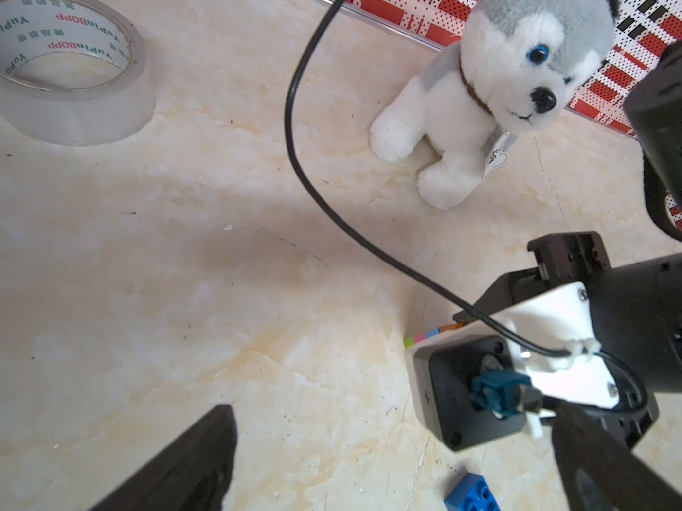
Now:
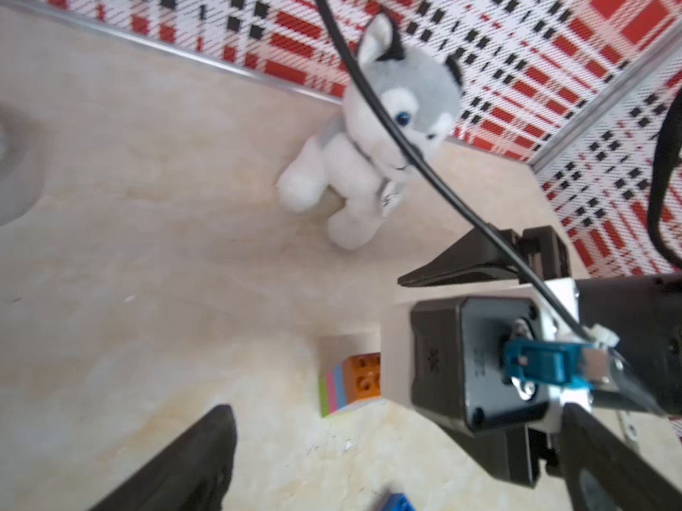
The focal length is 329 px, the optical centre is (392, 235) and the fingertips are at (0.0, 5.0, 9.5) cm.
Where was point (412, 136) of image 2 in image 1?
[546, 77]
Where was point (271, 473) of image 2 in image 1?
[350, 426]
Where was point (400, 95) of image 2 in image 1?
[543, 22]
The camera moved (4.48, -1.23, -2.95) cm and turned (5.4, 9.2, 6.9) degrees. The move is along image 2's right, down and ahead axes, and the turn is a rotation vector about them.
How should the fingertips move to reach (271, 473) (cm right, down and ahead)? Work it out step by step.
Same point in image 1: (350, 426)
Lens distortion: small
Corrected for the turn = (350, 426) rotated by (-5.4, -9.2, -6.9) degrees = (318, 484)
Shift in x = 318 − 271 = 47 px
Pixels from centre = 318 − 392 = -74 px
Depth = (focal length × move right − pixels from centre × move ahead) ÷ shift = (329 × 4.48 − (-74) × (-2.95)) ÷ 47 = (1473.92 − 218.3) ÷ 47 = 1255.62 ÷ 47 = 26.7 cm
Right of the camera ≈ -9.9 cm
Down from the camera ≈ 18.2 cm
Offset = (right, down, depth) − fingertips = (-9.9, 18.2, 26.7) − (0.0, 5.0, 9.5) = (-9.9, 13.2, 17.2) cm
Between the fingers? no
